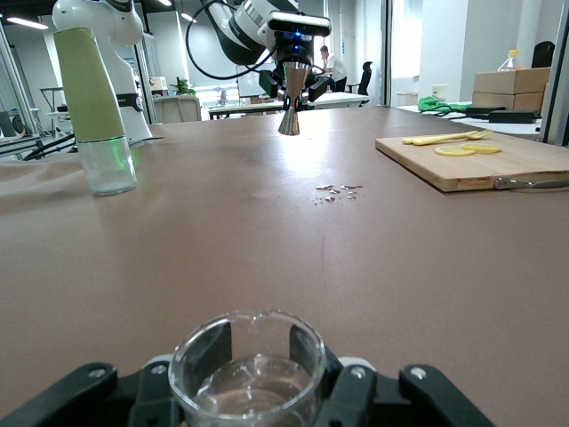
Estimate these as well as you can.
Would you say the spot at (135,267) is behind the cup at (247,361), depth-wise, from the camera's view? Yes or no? Yes
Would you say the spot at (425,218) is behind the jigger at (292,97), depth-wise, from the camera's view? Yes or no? No
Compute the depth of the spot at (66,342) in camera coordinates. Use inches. 8.3 in
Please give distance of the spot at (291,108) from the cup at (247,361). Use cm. 52.6 cm
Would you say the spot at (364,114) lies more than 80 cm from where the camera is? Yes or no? Yes
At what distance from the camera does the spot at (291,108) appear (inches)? 23.8 in
